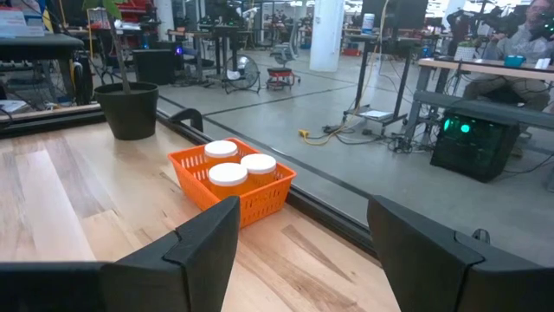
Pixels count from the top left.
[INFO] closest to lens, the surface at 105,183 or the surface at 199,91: surface at 105,183
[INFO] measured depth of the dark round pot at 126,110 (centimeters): 54
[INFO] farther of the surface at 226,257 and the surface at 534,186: surface at 534,186
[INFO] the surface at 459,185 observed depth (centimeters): 212
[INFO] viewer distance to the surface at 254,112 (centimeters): 356
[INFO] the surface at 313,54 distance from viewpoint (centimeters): 503
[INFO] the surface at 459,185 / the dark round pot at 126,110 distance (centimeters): 232
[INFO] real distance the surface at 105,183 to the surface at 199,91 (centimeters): 425
